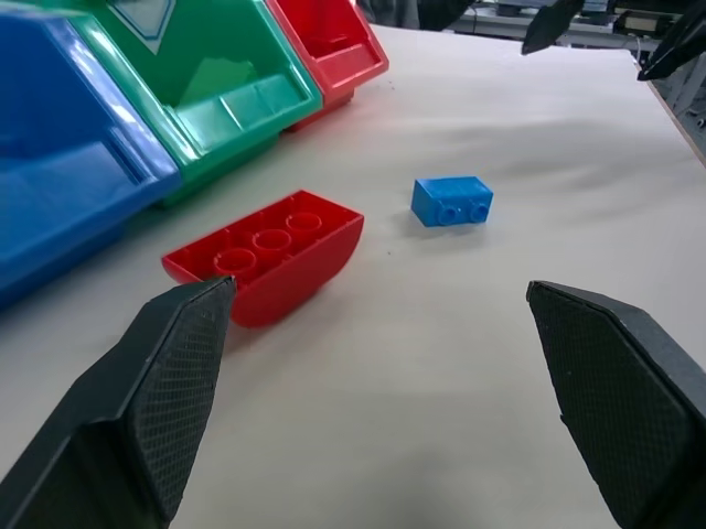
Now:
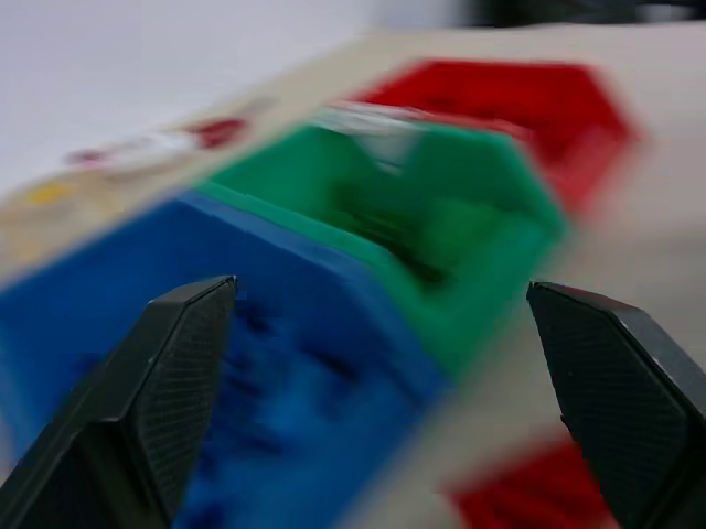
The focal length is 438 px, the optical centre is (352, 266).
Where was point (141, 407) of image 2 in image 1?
on the gripper
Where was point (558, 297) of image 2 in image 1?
on the gripper
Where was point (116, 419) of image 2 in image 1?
on the gripper
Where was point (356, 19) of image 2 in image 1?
out of view
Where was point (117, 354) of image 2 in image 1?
on the gripper
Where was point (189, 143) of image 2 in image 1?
out of view
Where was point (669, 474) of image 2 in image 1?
on the gripper
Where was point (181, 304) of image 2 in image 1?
on the gripper
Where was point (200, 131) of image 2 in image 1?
out of view
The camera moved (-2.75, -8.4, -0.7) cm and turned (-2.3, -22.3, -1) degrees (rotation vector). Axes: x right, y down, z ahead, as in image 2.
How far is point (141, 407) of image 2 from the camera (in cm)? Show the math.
In image 1: it moves with the camera, so can't triangulate
Depth ≈ 5.8 cm
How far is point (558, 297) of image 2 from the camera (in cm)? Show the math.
In image 1: it moves with the camera, so can't triangulate
Depth ≈ 9.0 cm
